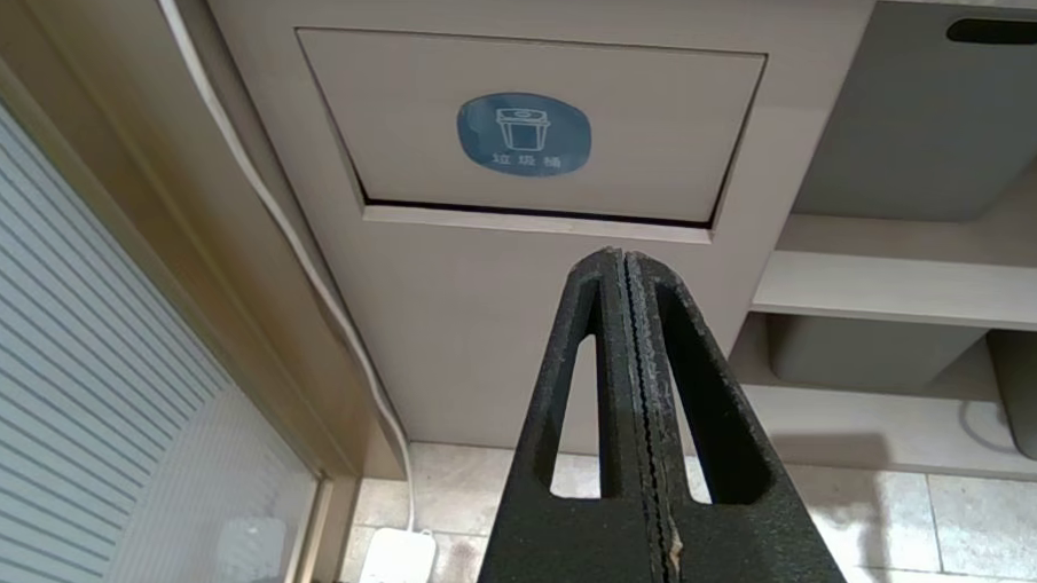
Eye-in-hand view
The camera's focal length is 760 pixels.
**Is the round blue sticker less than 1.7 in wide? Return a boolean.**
False

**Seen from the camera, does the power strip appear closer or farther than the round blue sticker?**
farther

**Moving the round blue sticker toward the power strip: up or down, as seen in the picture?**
down

